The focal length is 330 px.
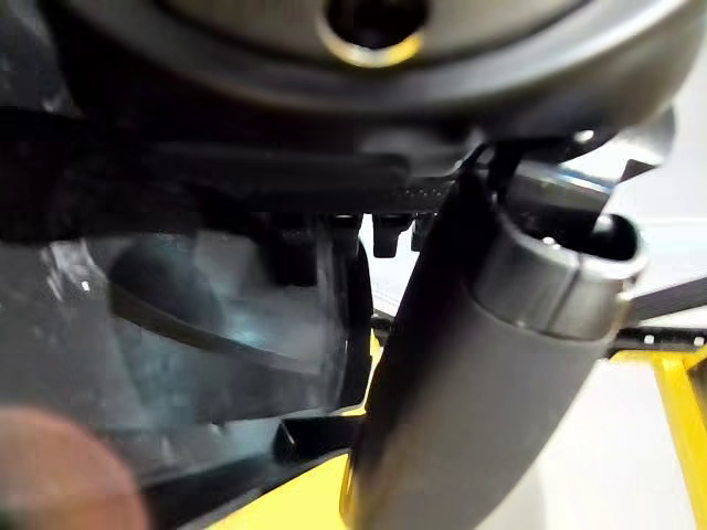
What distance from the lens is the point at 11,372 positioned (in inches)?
2.48

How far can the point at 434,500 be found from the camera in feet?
0.257

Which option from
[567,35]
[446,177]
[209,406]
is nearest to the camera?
[567,35]

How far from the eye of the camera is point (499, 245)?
0.169 feet

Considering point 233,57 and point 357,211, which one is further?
point 357,211

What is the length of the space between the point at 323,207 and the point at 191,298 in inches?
1.99

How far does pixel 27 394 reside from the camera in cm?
6.6

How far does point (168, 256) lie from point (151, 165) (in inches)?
1.49

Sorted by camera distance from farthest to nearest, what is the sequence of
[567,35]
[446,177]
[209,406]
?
[209,406]
[446,177]
[567,35]

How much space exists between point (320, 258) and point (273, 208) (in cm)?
4.9

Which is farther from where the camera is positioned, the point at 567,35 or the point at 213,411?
the point at 213,411

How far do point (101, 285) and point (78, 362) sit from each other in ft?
0.060

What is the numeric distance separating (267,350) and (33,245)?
0.066 m

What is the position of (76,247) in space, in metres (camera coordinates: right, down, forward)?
(-0.067, -0.007, 0.076)

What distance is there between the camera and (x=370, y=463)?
0.083m

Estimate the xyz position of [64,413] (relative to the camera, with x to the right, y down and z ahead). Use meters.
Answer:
(-0.066, 0.029, 0.072)

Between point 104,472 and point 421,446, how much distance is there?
0.235 feet

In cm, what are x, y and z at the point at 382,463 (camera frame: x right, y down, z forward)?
(0.3, 4.4, 7.9)

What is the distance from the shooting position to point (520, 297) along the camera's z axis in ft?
0.173

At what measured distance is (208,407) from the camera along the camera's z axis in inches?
3.82

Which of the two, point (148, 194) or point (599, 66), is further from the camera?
point (148, 194)

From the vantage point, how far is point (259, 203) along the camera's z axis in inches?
3.07

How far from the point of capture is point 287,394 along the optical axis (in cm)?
11.6
